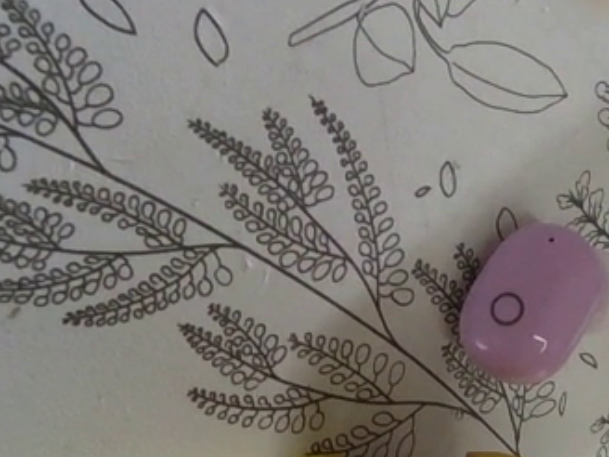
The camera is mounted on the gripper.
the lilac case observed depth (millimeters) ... 89
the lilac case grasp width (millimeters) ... 15
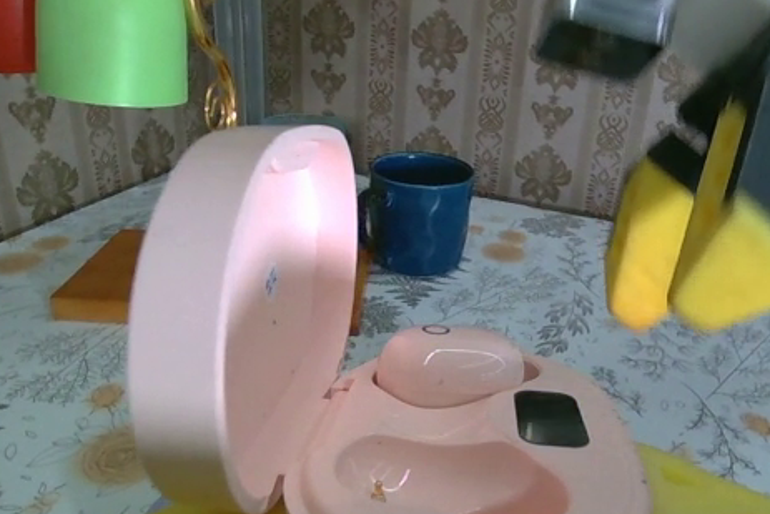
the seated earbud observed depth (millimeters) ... 86
